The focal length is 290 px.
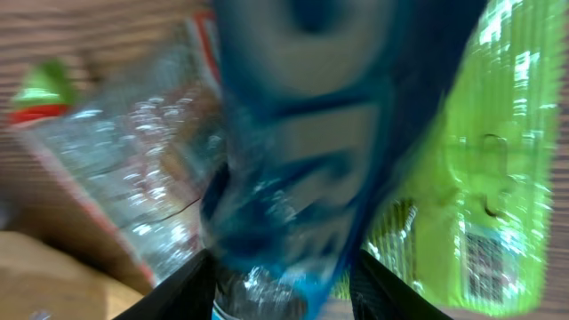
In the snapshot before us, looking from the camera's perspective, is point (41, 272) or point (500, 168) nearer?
point (500, 168)

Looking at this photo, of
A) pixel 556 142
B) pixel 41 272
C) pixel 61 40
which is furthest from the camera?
pixel 41 272

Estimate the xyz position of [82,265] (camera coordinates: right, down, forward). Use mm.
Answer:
(-145, 77, 207)

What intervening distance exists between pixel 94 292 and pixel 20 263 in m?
0.04

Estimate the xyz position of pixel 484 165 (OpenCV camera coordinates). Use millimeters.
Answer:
(62, 2, 88)

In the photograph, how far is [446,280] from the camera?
109mm

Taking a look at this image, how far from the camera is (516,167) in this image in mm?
86

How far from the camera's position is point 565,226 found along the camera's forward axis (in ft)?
0.35

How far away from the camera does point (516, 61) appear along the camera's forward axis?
0.08m

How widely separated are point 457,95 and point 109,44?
0.416 ft

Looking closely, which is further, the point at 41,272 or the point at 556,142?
the point at 41,272

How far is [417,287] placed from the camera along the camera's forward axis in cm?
11.2

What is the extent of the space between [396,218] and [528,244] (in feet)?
0.14

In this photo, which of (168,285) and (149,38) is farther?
(149,38)

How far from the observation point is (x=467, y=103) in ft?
0.28

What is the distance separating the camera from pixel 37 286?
0.17 m

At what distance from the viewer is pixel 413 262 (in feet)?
0.35

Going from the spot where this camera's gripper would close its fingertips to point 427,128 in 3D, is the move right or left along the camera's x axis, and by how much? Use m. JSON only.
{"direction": "right", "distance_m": 0.045}

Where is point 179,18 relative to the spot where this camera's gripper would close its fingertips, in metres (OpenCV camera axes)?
(-0.036, -0.085, 0.007)

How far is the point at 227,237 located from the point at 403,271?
6.9 centimetres

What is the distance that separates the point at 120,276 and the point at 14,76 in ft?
0.49

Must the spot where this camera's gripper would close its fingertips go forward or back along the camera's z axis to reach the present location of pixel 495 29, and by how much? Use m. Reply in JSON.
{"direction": "back", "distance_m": 0.020}

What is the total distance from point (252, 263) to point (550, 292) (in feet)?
0.44

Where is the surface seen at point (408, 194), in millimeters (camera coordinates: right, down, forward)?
(42, 12, 97)

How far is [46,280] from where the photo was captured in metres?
0.17

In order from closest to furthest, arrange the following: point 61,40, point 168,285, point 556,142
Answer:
point 168,285 < point 556,142 < point 61,40

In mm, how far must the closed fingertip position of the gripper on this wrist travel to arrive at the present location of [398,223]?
43
